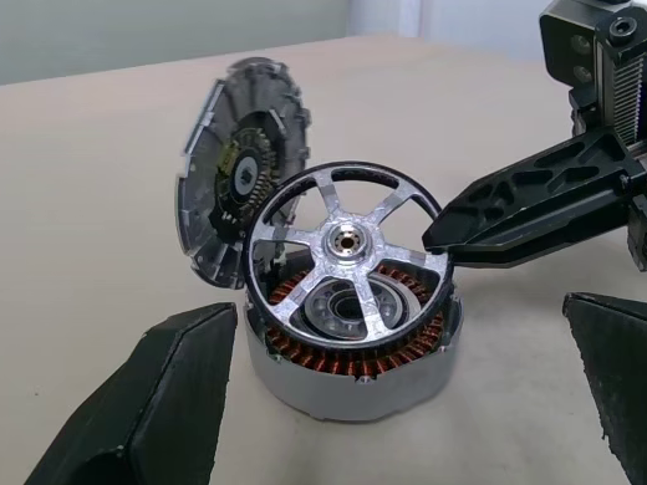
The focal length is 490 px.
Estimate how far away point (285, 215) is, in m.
0.189
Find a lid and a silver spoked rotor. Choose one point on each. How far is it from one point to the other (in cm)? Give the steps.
Lid: pixel (246, 144), depth: about 16.9 cm
Silver spoked rotor: pixel (349, 246), depth: about 17.8 cm
Difference across the image: about 5.0 cm
Depth difference = 17.8 - 16.9 = 0.9 cm
Total distance = sqrt(difference across the image^2 + depth difference^2) = sqrt(5.0^2 + 0.9^2) = 5.1 cm
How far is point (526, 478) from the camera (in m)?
0.162
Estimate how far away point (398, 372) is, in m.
0.161
